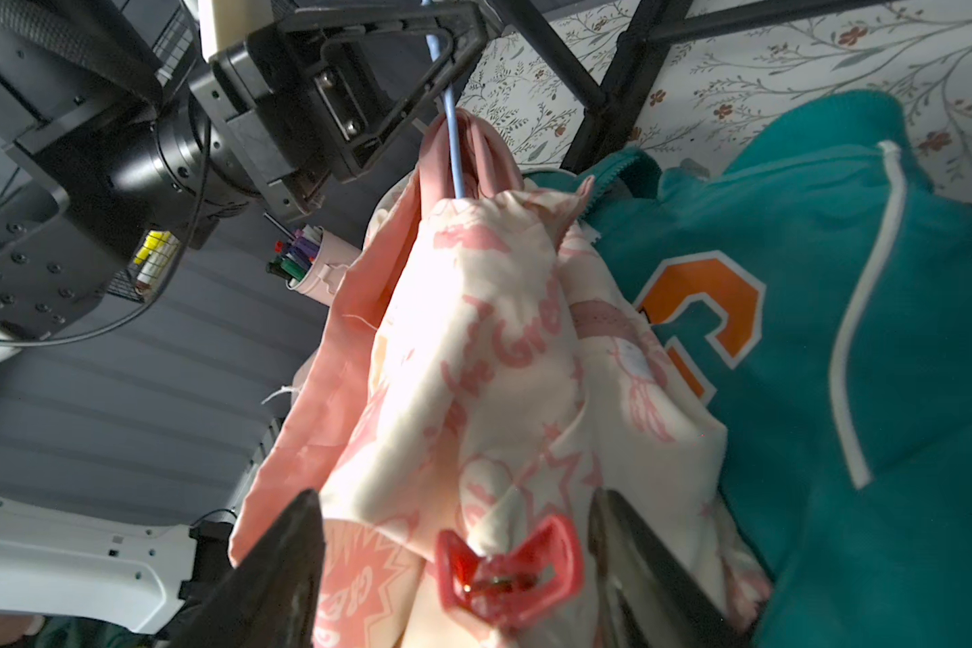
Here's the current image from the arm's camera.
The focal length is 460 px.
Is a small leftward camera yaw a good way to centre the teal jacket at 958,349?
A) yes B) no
B) no
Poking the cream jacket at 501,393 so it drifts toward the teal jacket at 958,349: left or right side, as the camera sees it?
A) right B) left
B) left
